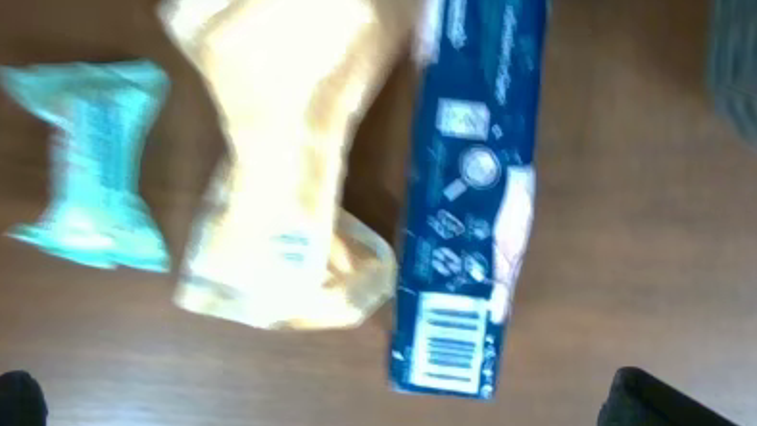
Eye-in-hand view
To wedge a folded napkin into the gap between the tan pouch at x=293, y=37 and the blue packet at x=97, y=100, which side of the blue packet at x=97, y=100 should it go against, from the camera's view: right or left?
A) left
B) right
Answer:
B
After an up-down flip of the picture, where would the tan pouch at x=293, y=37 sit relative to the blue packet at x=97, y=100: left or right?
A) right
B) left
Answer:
A
